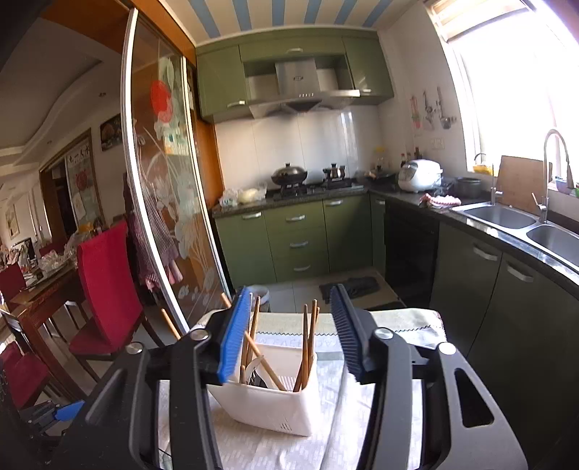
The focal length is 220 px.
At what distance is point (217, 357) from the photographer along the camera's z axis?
2.68 inches

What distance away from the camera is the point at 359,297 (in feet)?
5.40

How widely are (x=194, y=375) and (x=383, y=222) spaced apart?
166.4cm

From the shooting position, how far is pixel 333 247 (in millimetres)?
1847

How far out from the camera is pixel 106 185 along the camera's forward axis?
2.08m

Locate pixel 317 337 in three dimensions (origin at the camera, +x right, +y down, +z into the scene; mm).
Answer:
(64, 210, 442)

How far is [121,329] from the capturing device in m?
0.88

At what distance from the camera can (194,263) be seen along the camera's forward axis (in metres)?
1.31

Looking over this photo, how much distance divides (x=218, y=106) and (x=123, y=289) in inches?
61.47

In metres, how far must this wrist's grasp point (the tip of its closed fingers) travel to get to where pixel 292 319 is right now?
0.42

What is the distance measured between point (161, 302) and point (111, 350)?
1252mm

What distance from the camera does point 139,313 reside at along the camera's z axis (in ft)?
3.63

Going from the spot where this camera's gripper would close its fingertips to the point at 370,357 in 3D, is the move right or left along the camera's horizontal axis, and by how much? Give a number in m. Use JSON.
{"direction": "right", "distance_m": 0.028}

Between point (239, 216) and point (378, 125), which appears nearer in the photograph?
point (239, 216)

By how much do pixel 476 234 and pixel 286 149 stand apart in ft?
6.10

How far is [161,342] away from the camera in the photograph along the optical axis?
1245 mm

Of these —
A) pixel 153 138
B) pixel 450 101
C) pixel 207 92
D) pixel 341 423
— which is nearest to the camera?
pixel 341 423

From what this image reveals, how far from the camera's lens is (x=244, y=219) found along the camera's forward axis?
1.73 metres

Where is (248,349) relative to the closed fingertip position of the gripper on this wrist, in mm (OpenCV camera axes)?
(-48, 95, 111)

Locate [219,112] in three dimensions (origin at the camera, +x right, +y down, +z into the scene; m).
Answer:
(-0.572, -1.065, 1.599)

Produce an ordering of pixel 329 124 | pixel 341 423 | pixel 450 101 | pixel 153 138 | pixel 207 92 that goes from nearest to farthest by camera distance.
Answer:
pixel 341 423 < pixel 153 138 < pixel 450 101 < pixel 207 92 < pixel 329 124

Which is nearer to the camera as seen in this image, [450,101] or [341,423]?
[341,423]

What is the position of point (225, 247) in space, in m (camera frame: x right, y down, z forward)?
(-0.513, 0.069, 1.808)

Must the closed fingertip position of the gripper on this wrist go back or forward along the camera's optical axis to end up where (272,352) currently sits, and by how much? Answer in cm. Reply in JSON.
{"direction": "forward", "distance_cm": 11.1}

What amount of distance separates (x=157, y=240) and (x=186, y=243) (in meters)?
0.32

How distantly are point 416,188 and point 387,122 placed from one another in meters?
1.07

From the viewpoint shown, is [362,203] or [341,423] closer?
[341,423]
